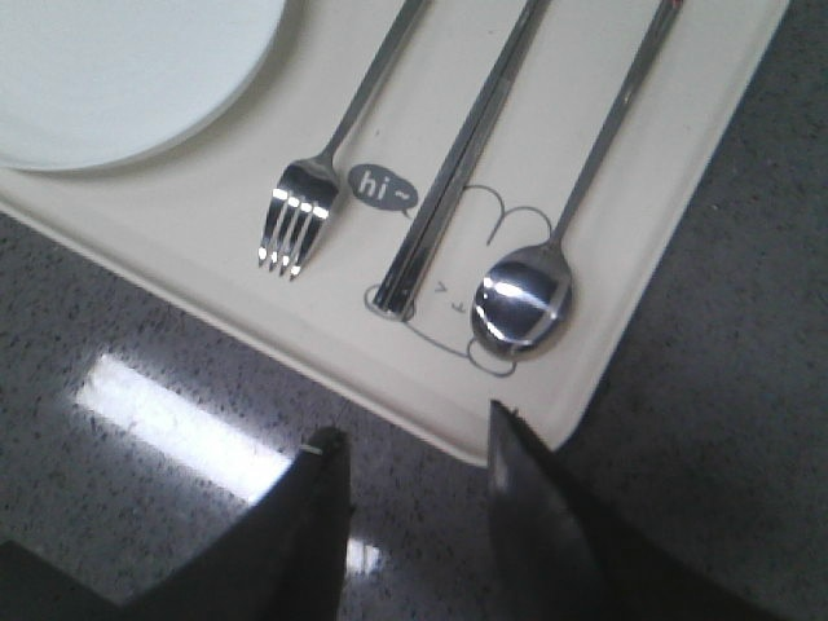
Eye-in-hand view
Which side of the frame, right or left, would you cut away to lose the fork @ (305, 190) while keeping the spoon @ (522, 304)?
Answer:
Left.
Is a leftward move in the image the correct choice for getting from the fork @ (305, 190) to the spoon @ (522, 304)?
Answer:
No.
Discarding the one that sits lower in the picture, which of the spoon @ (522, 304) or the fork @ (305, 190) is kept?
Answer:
The fork.
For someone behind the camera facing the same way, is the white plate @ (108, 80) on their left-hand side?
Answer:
Yes.
